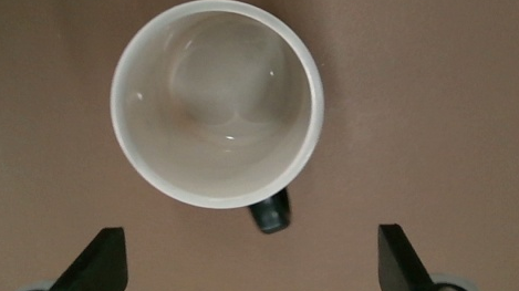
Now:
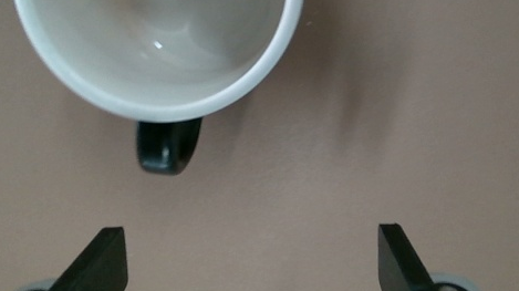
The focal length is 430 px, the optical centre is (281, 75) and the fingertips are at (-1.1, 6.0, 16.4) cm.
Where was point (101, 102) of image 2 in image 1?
[218, 205]
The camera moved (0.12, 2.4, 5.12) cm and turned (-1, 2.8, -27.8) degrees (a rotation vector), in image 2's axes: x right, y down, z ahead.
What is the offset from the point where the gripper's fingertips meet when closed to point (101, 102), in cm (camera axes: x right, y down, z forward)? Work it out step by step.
Match in image 1: (218, 205)
Lens distortion: small
With the camera's turn undone = (218, 205) rotated by (1, -2.8, 27.8) degrees = (145, 149)
Disparity in y = 149 - 102 = 47 px
Pixels from centre = 149 - 75 = 74 px
Depth = (focal length * move down - pixels from centre * move ahead) / disparity = (430 * 2.4 - 74 * 5.12) / 47 = (1032 - 378.88) / 47 = 653.12 / 47 = 13.9 cm
Right of the camera = (x - centre x) * depth / focal length = (101 - 281) * 13.9 / 430 = -5.8 cm
Down from the camera = (y - centre y) * depth / focal length = (102 - 75) * 13.9 / 430 = 0.9 cm
From the fingertips = (right, down, depth) - fingertips = (-5.8, 0.9, 13.9) - (-1.1, 6.0, 16.4) = (-4.7, -5.1, -2.5) cm
Between the fingers? no
